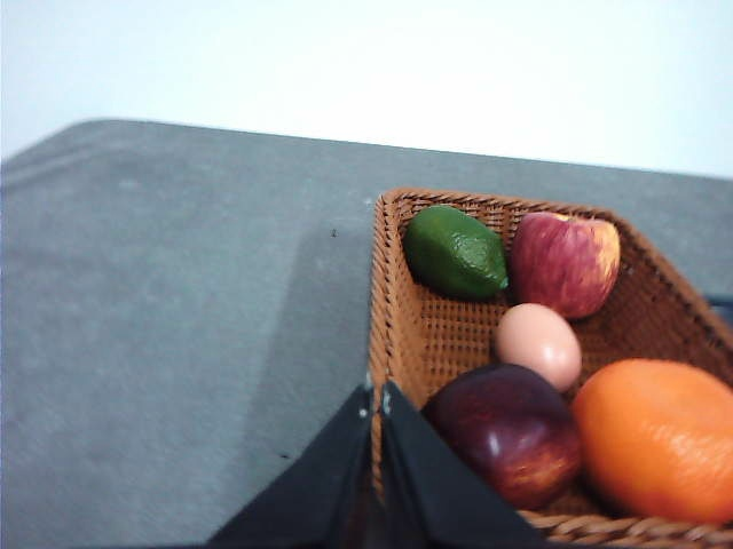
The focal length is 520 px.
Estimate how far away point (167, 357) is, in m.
0.311
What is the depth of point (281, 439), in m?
0.267
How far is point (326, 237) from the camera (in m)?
0.464
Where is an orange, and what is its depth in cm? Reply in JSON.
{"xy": [660, 440], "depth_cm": 20.7}
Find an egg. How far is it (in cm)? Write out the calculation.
Location: (538, 344)
Endpoints: (500, 322), (580, 363)
Size in pixels = √((580 − 500)² + (363 − 322)²) = 90 px
Actual size ≈ 4.8 cm
Depth = focal length × actual size ÷ size in pixels = 520 × 4.8 ÷ 90 = 27.7 cm
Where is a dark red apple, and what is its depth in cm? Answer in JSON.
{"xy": [509, 431], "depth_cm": 20.1}
